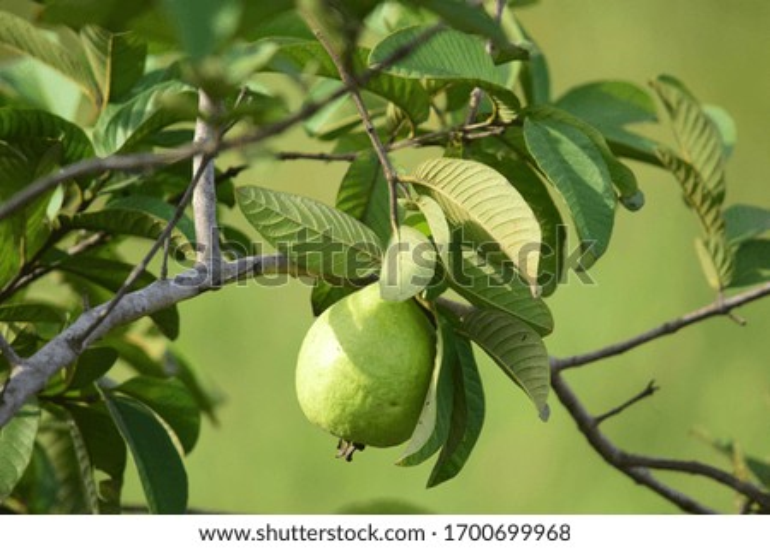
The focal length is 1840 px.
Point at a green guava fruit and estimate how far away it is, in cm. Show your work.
Position in the image: (367, 370)
Endpoints: (346, 457), (379, 286)
Size in the image = √((379 − 346)² + (457 − 286)²) = 174 px
Actual size ≈ 8.4 cm
Depth = focal length × actual size / size in the image = 1840 × 8.4 / 174 = 88.8 cm
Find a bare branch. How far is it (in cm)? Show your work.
Position in the image: (367, 129)
Endpoints: (317, 28), (397, 231)
Size in the image = √((397 − 317)² + (231 − 28)²) = 218 px
Actual size ≈ 10.8 cm
Depth = focal length × actual size / size in the image = 1840 × 10.8 / 218 = 91.2 cm
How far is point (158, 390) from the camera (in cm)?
108.5
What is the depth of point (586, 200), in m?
0.948
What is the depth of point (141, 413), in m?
1.051
